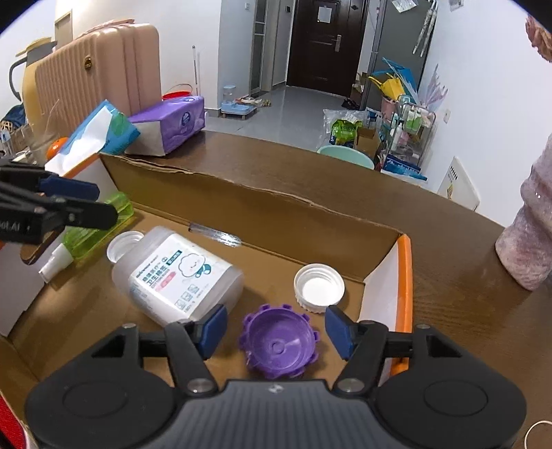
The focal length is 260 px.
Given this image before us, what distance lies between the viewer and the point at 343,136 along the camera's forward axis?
6.855 feet

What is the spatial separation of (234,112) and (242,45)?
2.993 ft

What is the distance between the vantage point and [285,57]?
3441mm

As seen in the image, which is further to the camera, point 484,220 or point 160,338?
point 484,220

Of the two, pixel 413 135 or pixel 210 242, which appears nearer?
pixel 210 242

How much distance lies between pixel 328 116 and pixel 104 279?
252.0 centimetres

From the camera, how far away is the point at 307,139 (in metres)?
2.32

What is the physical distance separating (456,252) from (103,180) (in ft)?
1.44

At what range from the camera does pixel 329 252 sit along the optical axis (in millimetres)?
211

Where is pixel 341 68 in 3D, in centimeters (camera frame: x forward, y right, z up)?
(340.3, 107.4, 300.5)

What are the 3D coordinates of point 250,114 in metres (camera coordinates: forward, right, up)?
(2.657, -0.302, 1.552)

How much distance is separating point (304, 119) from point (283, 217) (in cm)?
290.9

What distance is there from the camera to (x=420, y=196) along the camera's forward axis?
1.143 ft

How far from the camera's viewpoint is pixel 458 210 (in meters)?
0.34

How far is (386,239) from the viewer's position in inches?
7.25

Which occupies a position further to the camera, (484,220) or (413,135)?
(413,135)

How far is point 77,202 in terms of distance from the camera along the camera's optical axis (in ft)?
0.41
